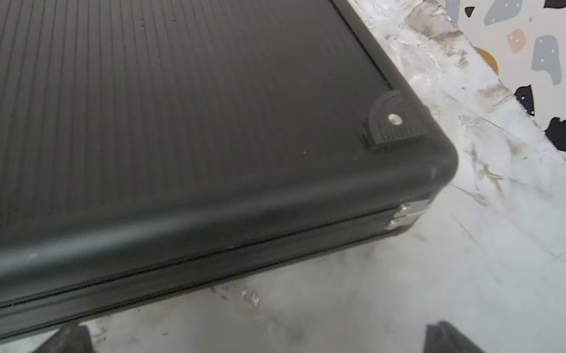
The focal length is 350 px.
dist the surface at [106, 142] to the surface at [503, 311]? 185 mm
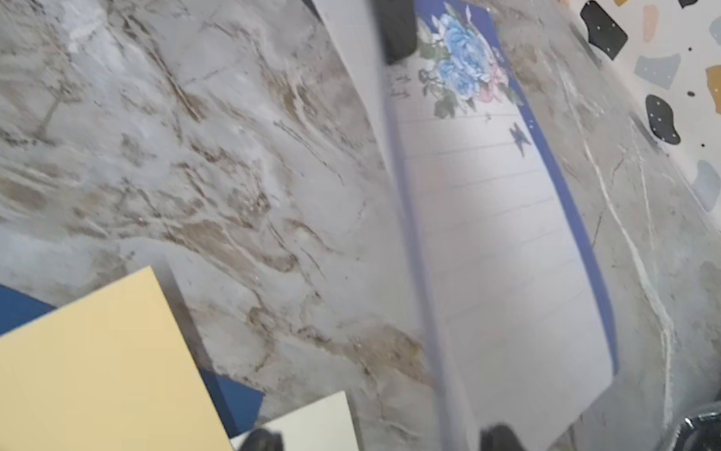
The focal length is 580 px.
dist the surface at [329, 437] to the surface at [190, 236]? 120 mm
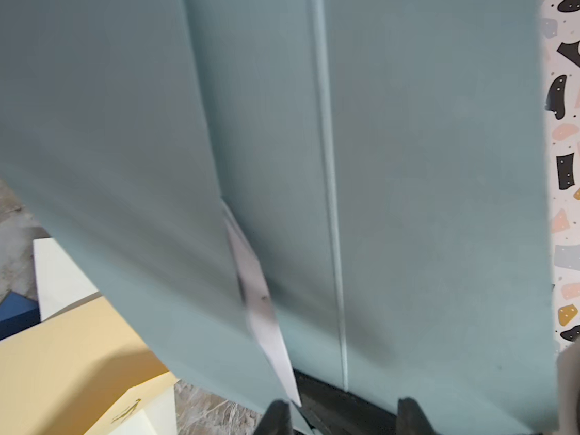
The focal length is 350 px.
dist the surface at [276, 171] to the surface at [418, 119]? 27 mm
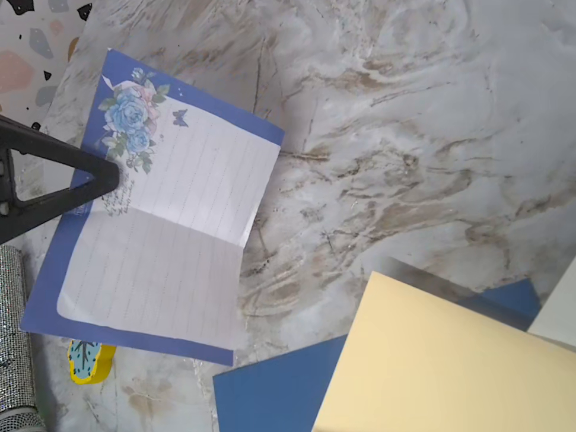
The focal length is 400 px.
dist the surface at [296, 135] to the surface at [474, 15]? 143 mm
